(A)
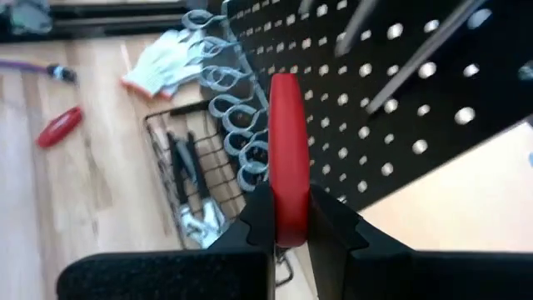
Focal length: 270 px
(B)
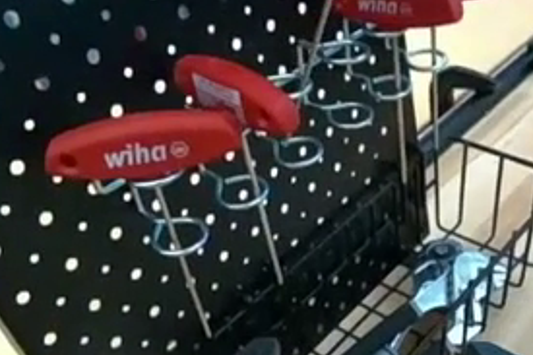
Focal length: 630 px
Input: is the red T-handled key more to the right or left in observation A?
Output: Left.
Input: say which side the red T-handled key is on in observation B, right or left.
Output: Right.
